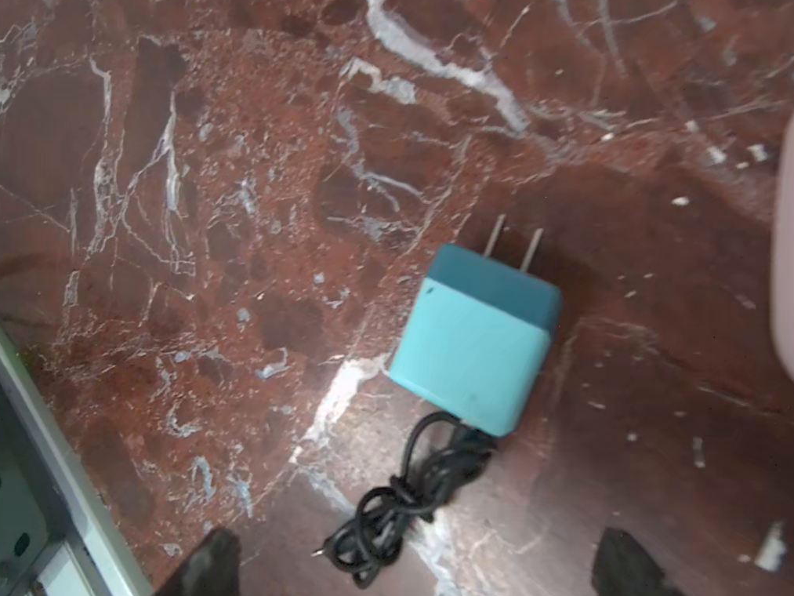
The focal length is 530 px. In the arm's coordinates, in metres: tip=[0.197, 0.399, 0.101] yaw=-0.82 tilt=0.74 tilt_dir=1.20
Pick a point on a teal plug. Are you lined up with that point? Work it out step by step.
Teal plug: pixel (484, 314)
Going straight down, the gripper lands at: (503, 463)
Offset right in the picture ≈ 0.002 m
Offset up in the picture ≈ 0.045 m
Picture right, in the arm's axes = (cos(yaw), sin(yaw)) = (cos(-0.82), sin(-0.82)) = (0.682, -0.731)
Picture up, in the arm's axes = (-sin(yaw), cos(yaw)) = (0.731, 0.682)
Move = offset right × picture right + offset up × picture up = 0.002 × (0.682, -0.731) + 0.045 × (0.731, 0.682) = (0.034, 0.029) m
Goal = tip + move = (0.197, 0.399) + (0.034, 0.029) = (0.231, 0.428) m
Distance to move = √(0.034² + 0.029²) = 0.045 m
Lined up (within 0.02 m)? 0.045 ≥ 0.02, so no
